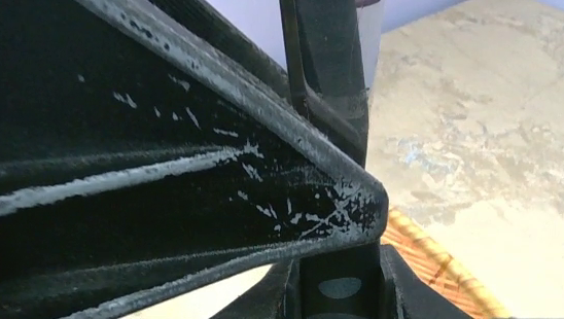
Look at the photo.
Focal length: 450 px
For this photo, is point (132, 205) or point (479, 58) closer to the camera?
point (132, 205)
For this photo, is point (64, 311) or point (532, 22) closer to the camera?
point (64, 311)
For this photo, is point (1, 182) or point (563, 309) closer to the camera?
point (1, 182)
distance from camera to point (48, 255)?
8.0 cm
